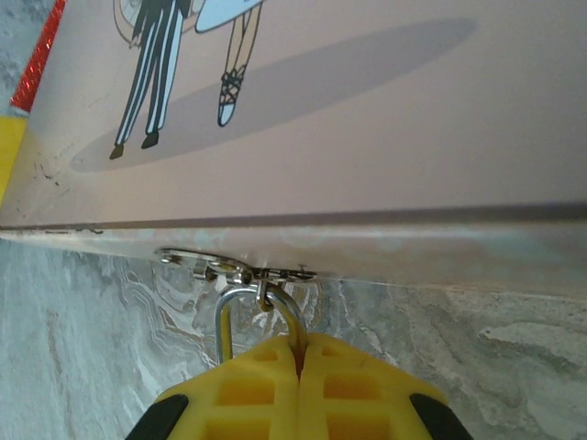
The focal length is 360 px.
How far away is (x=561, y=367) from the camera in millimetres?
89

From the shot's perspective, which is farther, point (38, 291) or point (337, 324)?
point (38, 291)

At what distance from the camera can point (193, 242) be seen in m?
0.057

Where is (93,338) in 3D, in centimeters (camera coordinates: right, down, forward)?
(-13.8, 8.1, 24.2)

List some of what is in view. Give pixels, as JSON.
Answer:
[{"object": "hasp", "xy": [239, 269]}]

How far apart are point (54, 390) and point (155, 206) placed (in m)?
0.278

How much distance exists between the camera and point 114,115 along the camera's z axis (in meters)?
0.087

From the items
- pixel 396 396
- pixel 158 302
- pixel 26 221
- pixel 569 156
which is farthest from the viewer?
pixel 158 302

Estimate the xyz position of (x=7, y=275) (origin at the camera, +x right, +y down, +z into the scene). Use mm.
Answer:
(-326, 63, 402)

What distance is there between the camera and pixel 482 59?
1.32 inches

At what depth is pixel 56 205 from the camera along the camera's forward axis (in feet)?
0.326

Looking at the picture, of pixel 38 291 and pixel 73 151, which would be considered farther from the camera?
pixel 38 291

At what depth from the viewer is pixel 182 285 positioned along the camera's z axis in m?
0.194

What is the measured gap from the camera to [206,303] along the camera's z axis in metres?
0.178

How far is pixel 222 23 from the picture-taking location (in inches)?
2.58

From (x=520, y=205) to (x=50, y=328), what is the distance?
1.152ft

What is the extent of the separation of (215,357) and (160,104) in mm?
128
